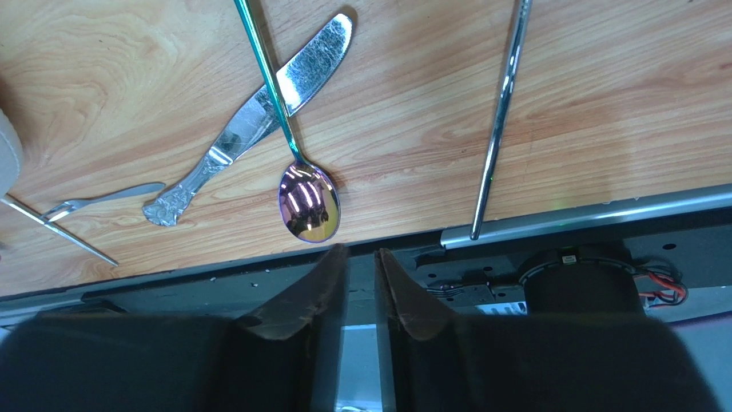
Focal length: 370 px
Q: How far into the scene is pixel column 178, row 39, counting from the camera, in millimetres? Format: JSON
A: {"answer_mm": 163}
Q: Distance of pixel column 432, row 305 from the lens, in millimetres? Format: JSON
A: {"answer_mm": 83}
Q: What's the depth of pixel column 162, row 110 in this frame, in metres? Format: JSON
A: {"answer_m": 0.198}
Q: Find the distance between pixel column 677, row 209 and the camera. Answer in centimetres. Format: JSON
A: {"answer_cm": 19.7}
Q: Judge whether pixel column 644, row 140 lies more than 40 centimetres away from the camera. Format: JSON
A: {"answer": false}
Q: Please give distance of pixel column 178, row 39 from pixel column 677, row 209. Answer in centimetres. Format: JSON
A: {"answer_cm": 26.6}
